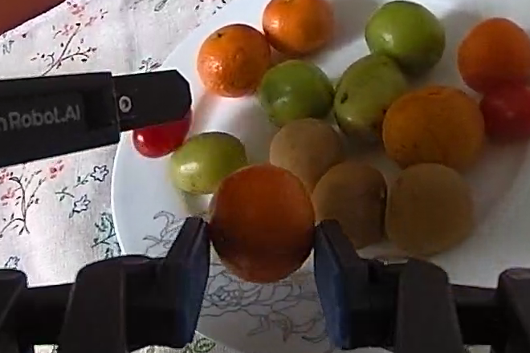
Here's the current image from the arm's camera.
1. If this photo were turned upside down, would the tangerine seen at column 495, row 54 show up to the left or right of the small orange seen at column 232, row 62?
Left
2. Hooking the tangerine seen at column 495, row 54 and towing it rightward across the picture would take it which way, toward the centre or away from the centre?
Away from the centre
